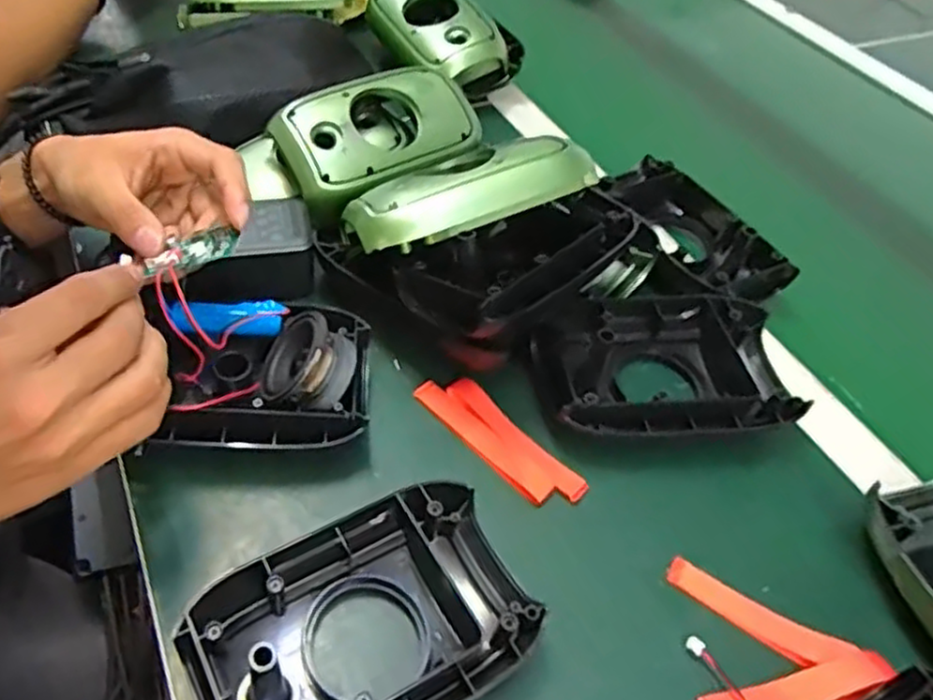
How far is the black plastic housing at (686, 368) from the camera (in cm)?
46.0
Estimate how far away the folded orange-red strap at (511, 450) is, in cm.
43.4
